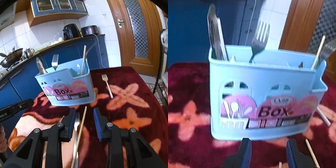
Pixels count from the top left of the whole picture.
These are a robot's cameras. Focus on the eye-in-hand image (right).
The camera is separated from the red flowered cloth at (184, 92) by 13.1 inches.
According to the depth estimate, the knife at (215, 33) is 8.0 inches from the camera.
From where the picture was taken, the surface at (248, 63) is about 7.1 inches away.
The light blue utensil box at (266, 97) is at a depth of 8.2 inches.
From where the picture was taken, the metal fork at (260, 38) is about 9.0 inches away.
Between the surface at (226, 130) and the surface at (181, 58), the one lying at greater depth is the surface at (181, 58).
